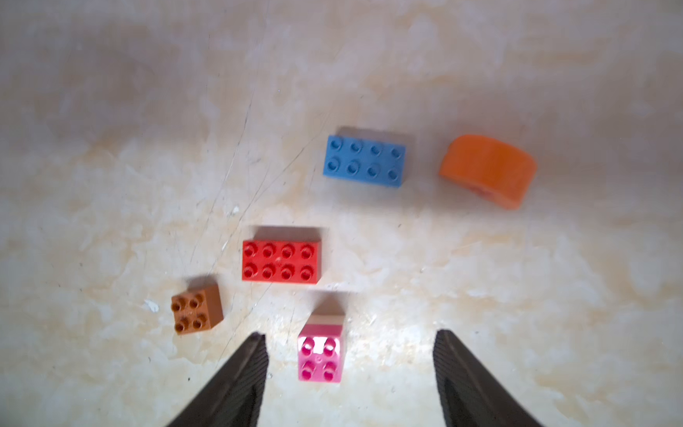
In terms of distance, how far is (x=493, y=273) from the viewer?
0.22m

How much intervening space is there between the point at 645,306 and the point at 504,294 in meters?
0.11

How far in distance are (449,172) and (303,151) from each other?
0.13m

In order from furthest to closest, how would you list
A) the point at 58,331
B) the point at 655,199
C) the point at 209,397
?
1. the point at 58,331
2. the point at 655,199
3. the point at 209,397

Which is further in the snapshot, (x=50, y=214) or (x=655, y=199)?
(x=50, y=214)

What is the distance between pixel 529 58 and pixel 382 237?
0.614ft

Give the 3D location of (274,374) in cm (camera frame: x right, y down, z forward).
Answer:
(-6.1, 13.5, 24.2)

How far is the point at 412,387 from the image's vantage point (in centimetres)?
22.7

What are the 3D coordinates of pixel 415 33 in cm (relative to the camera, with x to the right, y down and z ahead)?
(6.5, -14.7, 22.3)

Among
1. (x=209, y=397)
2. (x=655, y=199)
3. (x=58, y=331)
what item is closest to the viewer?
(x=209, y=397)

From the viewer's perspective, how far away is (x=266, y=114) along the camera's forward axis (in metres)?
0.24

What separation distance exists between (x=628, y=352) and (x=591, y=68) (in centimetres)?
21.6

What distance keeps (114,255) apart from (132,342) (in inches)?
3.13

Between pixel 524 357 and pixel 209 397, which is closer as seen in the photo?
pixel 209 397

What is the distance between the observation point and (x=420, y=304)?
22.5 cm

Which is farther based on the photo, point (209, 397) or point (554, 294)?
point (554, 294)

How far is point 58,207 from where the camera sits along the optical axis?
267mm

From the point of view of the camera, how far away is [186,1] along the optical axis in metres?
0.25

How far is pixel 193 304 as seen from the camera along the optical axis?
23.0 cm

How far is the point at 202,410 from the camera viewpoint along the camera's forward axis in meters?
0.06

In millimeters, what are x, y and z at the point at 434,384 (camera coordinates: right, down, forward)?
(79, 135, 224)

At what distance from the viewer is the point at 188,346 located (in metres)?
0.25

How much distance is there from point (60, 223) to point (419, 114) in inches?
14.26
